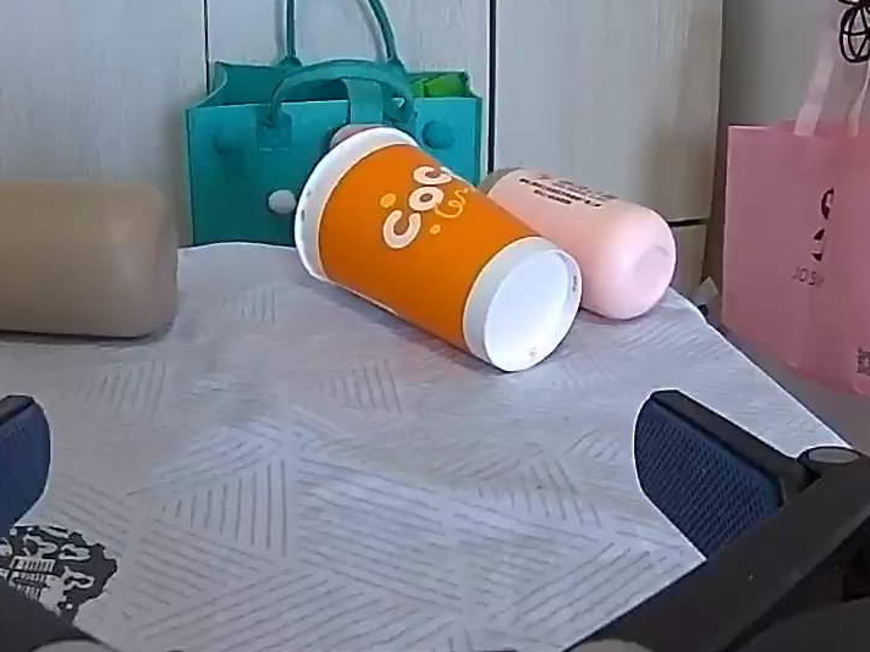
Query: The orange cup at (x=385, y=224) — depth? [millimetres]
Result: Around 429 mm.
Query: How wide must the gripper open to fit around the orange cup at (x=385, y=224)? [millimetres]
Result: Around 69 mm.
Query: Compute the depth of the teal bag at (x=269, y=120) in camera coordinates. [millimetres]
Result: Around 882 mm.
